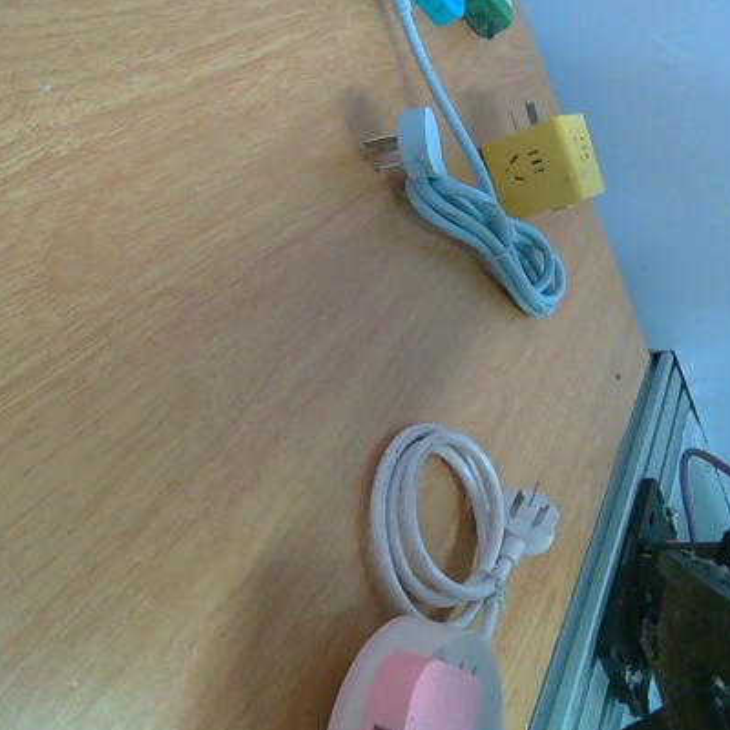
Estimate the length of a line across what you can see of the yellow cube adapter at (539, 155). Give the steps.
True size ~ 5.8 cm
Edge pixels: (530, 126), (555, 208)
Apparent size = sqrt((555 - 530)**2 + (208 - 126)**2) = 86 px
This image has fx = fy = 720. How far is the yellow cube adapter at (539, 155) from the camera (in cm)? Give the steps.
Depth = focal length * true size / apparent size = 720 * 5.8 / 86 = 48.6 cm
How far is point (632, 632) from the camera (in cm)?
51.1
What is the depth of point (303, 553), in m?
0.294
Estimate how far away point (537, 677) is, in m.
0.422
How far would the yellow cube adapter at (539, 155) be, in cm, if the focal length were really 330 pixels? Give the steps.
Depth = focal length * true size / apparent size = 330 * 5.8 / 86 = 22.3 cm
